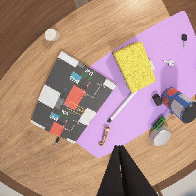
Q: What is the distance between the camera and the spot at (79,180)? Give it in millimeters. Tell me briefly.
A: Relative to the camera, the spot at (79,180) sits at a depth of 542 millimeters.
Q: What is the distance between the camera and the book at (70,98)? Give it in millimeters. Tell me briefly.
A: Relative to the camera, the book at (70,98) sits at a depth of 330 millimeters.
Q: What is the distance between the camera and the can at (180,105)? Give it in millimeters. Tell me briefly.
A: Relative to the camera, the can at (180,105) sits at a depth of 262 millimeters.
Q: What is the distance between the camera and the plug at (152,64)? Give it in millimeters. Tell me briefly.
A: Relative to the camera, the plug at (152,64) sits at a depth of 306 millimeters.
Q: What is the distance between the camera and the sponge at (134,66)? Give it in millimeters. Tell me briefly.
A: Relative to the camera, the sponge at (134,66) sits at a depth of 274 millimeters.
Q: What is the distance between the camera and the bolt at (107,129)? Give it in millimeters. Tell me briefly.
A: Relative to the camera, the bolt at (107,129) sits at a depth of 374 millimeters.
